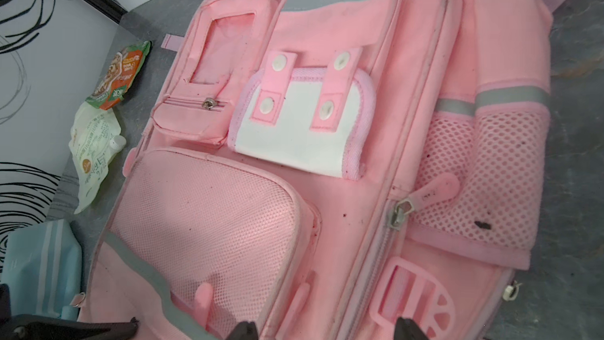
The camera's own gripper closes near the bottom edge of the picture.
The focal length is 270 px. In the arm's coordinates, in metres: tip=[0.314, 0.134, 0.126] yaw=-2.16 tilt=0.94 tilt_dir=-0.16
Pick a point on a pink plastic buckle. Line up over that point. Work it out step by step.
Pink plastic buckle: pixel (410, 297)
Spot straight below the gripper: (373, 316)
Error right in the picture: about 0.019 m
Error up in the picture: about 0.008 m
Picture right, in the arm's axes = (cos(yaw), sin(yaw)) = (cos(-2.16), sin(-2.16)) = (-0.556, -0.831)
Picture up, in the arm's axes = (-sin(yaw), cos(yaw)) = (0.831, -0.556)
Move = error right * picture right + error up * picture up = 0.019 * (-0.556, -0.831) + 0.008 * (0.831, -0.556) = (-0.004, -0.020) m
New position = tip + move = (0.314, 0.134) + (-0.004, -0.020) = (0.310, 0.114) m
Distance to move = sqrt((-0.004)^2 + (-0.020)^2) = 0.02040 m
Lined up before the move (within 0.02 m)? 0.02040 >= 0.02, so no
